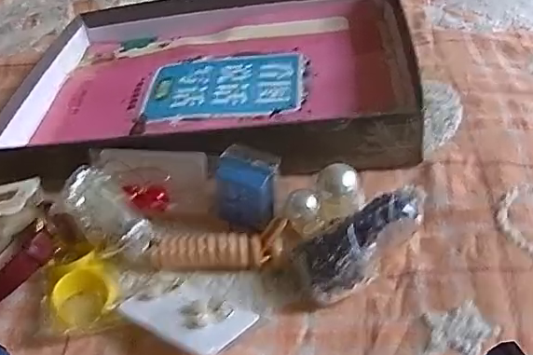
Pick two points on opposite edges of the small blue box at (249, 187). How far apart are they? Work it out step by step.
Physical size: about 3.5 cm
Endpoints: (215, 185), (276, 190)
Size in the image = sqrt((276 - 215)^2 + (190 - 185)^2) = 61 px
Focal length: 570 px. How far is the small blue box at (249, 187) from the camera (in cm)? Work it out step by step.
Depth = focal length * physical size / size in the image = 570 * 3.5 / 61 = 32.7 cm
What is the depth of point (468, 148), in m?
0.338
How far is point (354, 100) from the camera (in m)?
0.400
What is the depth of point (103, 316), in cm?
29.1
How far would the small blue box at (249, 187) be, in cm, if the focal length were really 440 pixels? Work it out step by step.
Depth = focal length * physical size / size in the image = 440 * 3.5 / 61 = 25.2 cm
